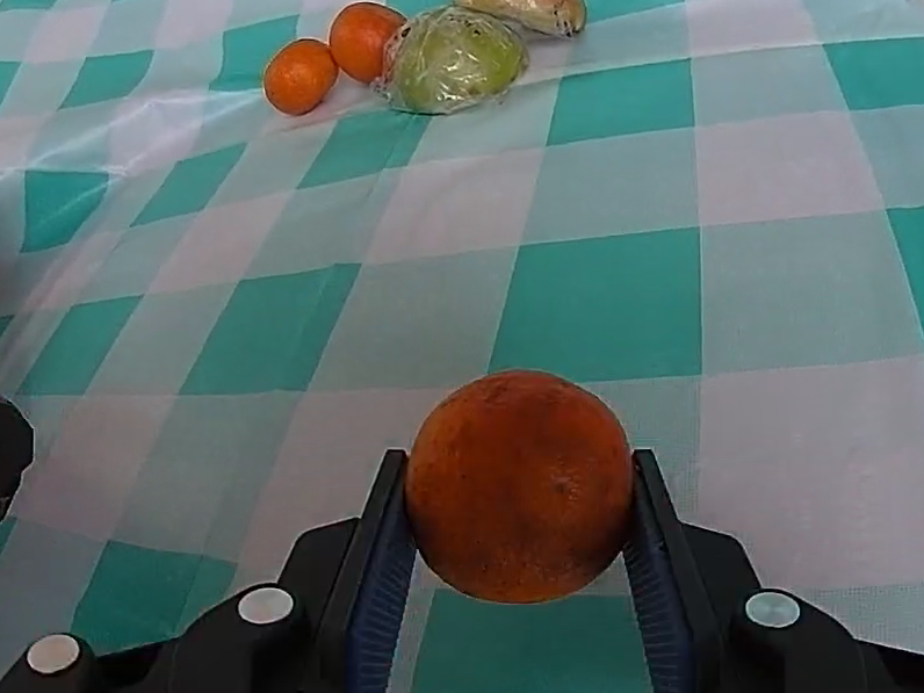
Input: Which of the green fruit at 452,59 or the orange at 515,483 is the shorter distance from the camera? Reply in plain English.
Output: Between the green fruit at 452,59 and the orange at 515,483, the one more in the foreground is the orange.
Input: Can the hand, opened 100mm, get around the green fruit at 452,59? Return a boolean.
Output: true
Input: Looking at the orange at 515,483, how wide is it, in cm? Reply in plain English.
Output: The true width of the orange at 515,483 is 3.5cm.
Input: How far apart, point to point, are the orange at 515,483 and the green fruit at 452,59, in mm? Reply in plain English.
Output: Going straight from the orange at 515,483 to the green fruit at 452,59 covers 234mm.
